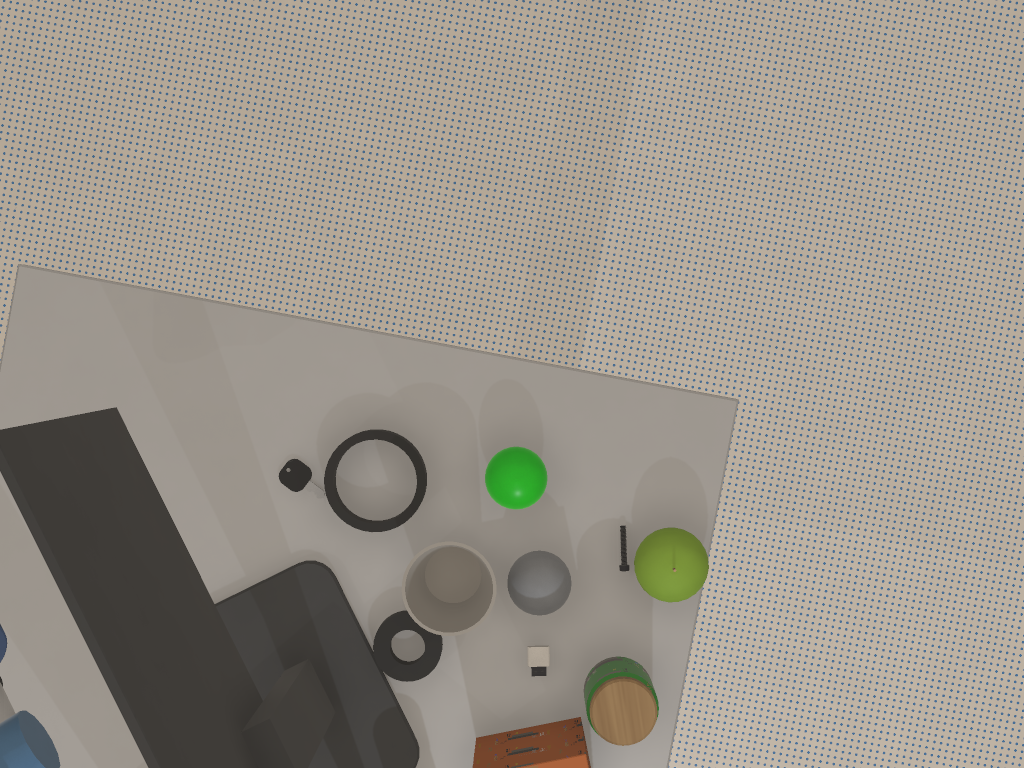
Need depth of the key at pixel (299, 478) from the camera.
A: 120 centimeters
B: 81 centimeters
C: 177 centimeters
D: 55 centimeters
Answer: C
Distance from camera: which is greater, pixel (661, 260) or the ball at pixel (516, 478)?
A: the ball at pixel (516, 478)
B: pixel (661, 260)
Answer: B
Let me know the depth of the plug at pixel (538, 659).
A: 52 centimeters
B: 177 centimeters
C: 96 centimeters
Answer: B
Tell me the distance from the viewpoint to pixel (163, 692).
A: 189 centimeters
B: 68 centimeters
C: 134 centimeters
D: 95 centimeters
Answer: C
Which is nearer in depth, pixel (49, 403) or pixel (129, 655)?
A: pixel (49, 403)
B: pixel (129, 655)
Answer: B
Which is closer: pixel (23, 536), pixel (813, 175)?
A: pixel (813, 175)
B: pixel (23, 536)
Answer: B
